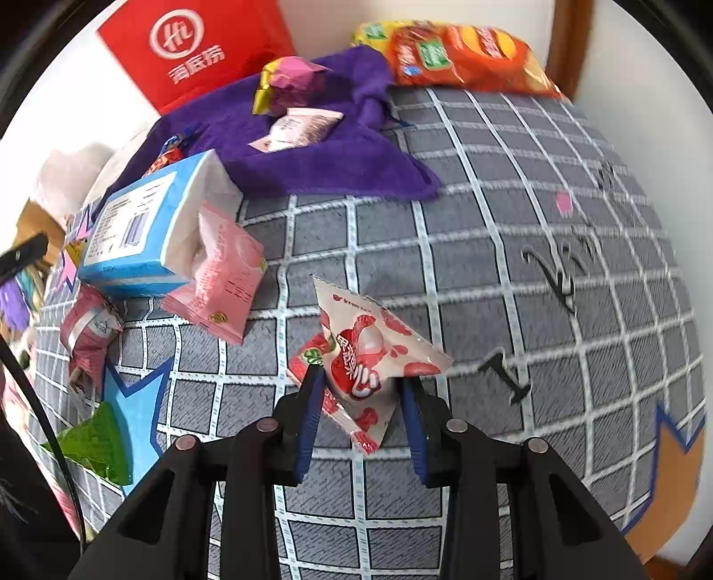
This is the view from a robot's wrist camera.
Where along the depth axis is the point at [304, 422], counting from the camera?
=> 7.8 cm.
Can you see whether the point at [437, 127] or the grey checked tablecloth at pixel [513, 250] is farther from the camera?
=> The point at [437, 127].
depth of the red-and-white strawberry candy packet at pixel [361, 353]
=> 10.9 cm.
